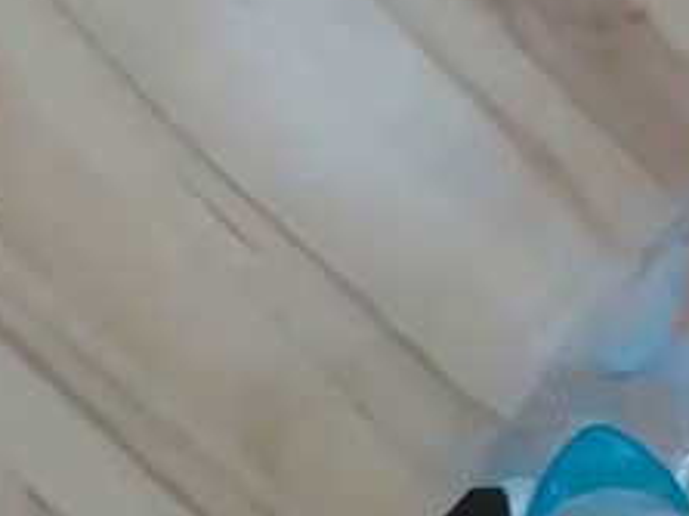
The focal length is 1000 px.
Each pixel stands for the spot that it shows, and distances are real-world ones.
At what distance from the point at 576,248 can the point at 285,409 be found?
90mm

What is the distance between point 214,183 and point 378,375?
0.218 feet

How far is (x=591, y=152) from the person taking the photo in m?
0.272

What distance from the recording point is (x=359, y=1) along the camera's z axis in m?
0.279

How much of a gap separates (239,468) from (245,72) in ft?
0.345

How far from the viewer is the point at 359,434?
272 millimetres

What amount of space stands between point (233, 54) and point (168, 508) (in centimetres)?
12.2

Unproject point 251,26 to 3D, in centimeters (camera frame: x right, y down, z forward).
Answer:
(-2.3, -6.0, 28.1)

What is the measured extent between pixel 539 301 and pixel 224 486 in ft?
0.323

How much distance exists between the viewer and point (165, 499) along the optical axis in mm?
275

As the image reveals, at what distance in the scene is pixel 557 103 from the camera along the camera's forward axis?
27.4 cm

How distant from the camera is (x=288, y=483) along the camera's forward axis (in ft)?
0.895

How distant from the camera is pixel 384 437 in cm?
27.2

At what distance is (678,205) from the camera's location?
0.885 feet

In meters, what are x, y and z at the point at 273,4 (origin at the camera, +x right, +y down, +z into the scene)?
(-0.017, -0.066, 0.281)

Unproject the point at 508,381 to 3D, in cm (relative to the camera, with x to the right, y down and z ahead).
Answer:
(4.5, 3.4, 27.0)

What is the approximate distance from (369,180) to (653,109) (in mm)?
80

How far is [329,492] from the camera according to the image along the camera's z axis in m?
0.272
